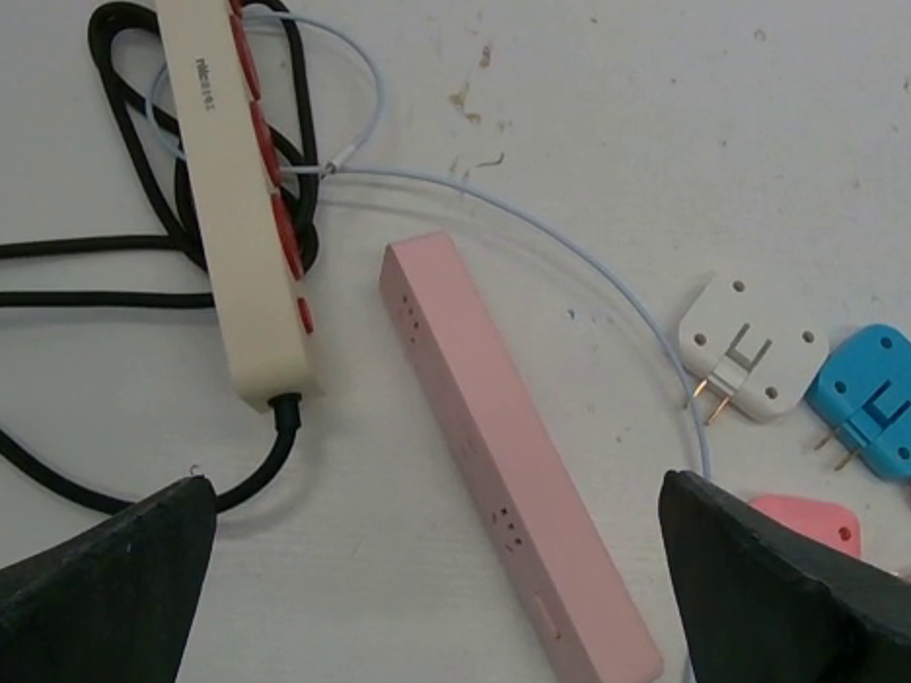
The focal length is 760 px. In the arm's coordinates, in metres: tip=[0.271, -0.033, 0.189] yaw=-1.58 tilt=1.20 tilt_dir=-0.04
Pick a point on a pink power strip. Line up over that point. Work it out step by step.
Pink power strip: at (489, 442)
Spot straight below the gripper: (420, 571)
Error right in the image ~ 0.025 m
Error up in the image ~ 0.043 m
Image right, in the arm's axes = (cos(yaw), sin(yaw)) = (cos(-1.58), sin(-1.58)) = (-0.009, -1.000)
Image up, in the arm's axes = (-sin(yaw), cos(yaw)) = (1.000, -0.009)
Move = error right * image right + error up * image up = 0.025 * (-0.009, -1.000) + 0.043 * (1.000, -0.009) = (0.043, -0.025) m
Goal = tip + move = (0.271, -0.033) + (0.043, -0.025) = (0.314, -0.058) m
Distance to move = sqrt(0.043**2 + (-0.025)**2) = 0.050 m
Lined up already (within 0.02 m)? 0.050 >= 0.02, so no
